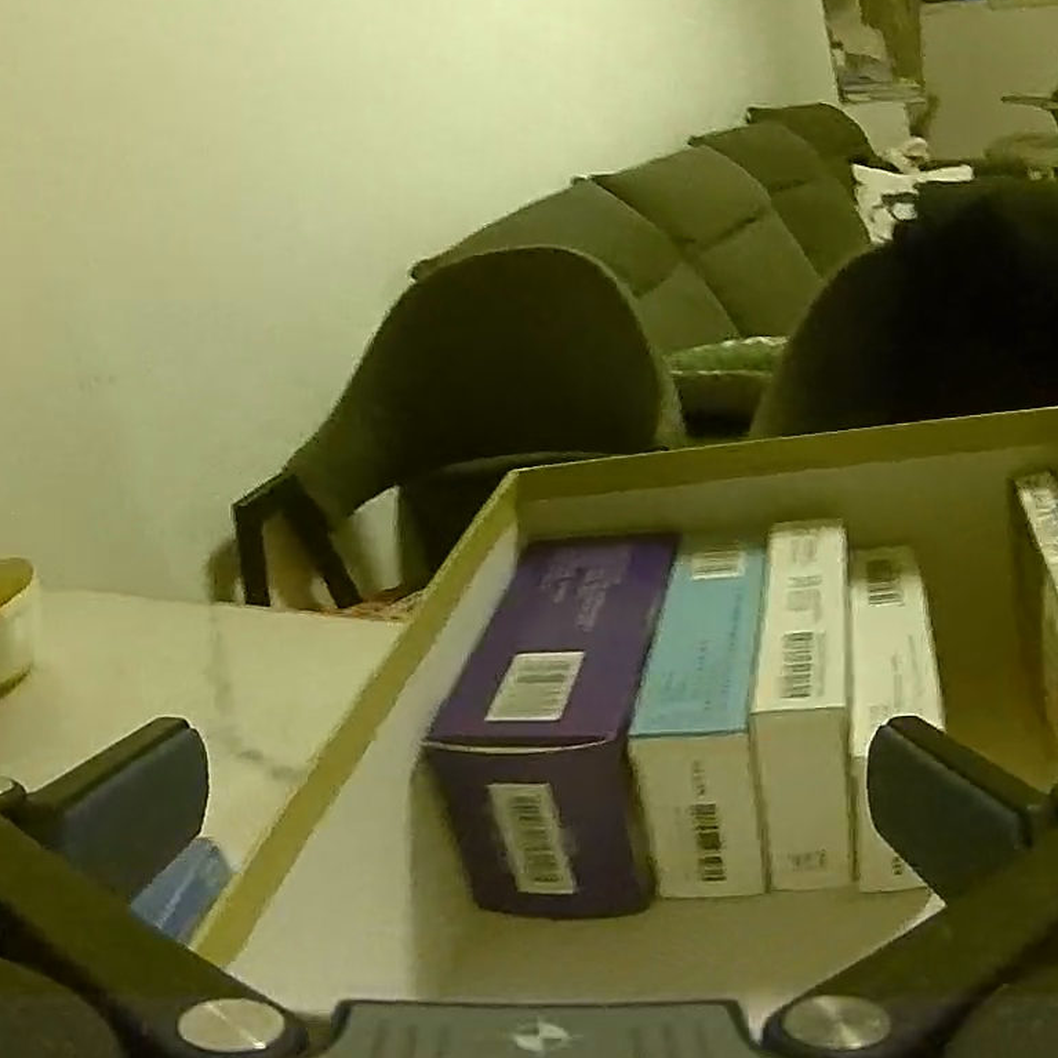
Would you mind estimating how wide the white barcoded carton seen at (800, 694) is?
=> approximately 1.2 inches
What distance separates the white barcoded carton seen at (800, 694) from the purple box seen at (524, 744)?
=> approximately 3.5 inches
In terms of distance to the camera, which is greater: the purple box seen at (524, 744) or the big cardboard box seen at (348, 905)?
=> the purple box
